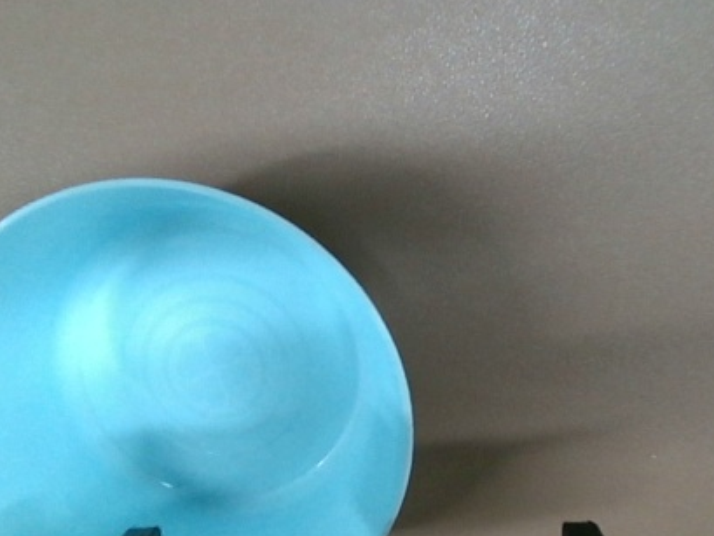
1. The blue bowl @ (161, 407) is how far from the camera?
20.4 cm or so.
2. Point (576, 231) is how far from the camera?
18.6 cm or so.
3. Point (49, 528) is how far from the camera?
18.0 cm or so.
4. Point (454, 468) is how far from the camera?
20.4 cm or so.
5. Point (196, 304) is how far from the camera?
19.7 cm or so.
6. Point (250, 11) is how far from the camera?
18.5 cm or so.
